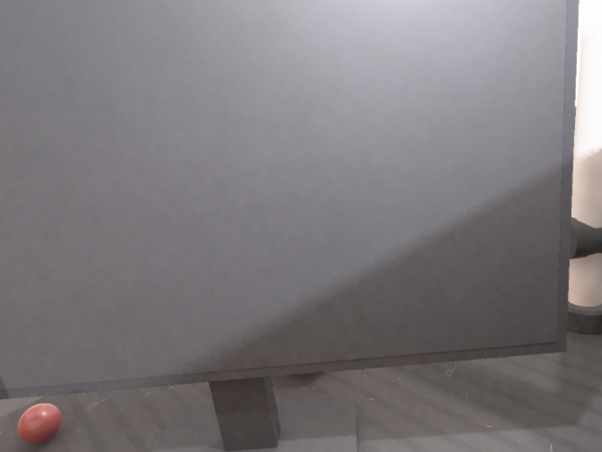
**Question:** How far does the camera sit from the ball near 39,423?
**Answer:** about 20 in

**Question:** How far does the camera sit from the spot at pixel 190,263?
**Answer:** about 15 in

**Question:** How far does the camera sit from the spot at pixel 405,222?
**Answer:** about 13 in

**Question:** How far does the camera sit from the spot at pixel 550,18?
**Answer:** about 11 in

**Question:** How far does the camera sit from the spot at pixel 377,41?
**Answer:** about 12 in

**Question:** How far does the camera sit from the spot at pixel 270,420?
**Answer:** about 17 in

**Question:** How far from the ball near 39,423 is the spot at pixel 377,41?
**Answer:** about 21 in

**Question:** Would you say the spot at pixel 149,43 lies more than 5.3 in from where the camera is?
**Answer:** yep

